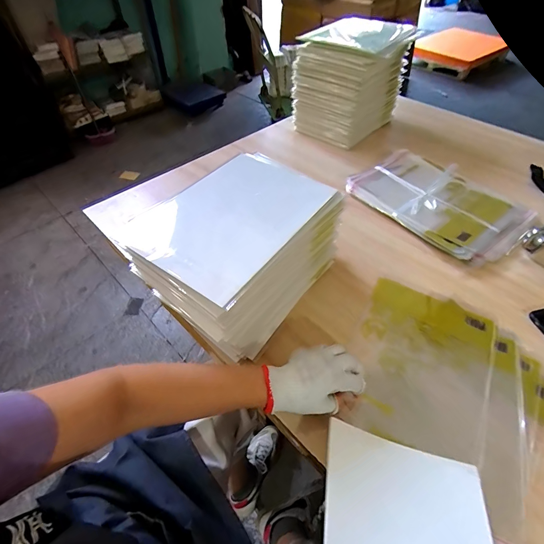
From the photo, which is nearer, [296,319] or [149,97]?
[296,319]

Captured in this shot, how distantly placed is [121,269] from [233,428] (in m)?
1.32

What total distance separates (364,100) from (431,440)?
0.79 m

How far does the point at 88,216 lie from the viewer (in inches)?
29.62

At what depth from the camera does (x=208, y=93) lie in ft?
8.33

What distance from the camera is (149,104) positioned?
248.4cm

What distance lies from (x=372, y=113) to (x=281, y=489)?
1.10 m

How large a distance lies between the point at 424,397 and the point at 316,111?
0.78 m

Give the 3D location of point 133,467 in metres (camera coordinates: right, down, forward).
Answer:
(-0.199, 0.281, 0.447)

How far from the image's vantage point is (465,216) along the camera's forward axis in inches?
27.74

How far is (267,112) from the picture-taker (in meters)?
2.67

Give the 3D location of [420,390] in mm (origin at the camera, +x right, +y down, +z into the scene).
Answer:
(240, 191, 500)

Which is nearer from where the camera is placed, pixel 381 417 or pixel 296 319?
pixel 381 417

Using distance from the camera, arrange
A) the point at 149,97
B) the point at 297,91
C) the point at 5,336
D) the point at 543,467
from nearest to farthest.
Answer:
the point at 543,467 → the point at 297,91 → the point at 5,336 → the point at 149,97

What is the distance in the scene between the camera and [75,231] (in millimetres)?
1756

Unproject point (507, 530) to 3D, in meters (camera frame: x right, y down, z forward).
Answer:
(0.288, 0.316, 0.379)

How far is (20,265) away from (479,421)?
199.8 cm

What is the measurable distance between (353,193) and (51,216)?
1.89 meters

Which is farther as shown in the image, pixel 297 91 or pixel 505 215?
pixel 297 91

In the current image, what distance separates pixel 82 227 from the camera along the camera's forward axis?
1.77m

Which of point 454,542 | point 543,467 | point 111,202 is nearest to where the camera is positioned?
point 454,542

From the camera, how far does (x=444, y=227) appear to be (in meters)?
0.68

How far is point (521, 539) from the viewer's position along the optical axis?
1.224 feet
